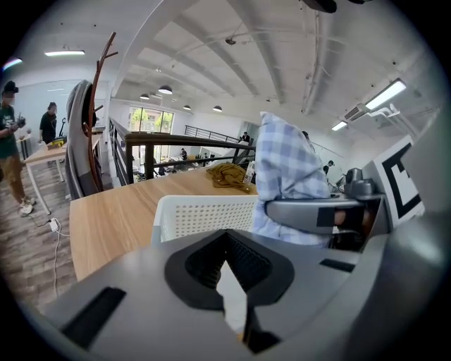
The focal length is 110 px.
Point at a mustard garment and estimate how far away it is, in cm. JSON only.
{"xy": [227, 175], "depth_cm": 82.5}
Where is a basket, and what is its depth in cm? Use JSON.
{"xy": [205, 211], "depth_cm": 27.9}
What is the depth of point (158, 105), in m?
5.113
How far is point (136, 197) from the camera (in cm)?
44.2
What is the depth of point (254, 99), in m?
4.830
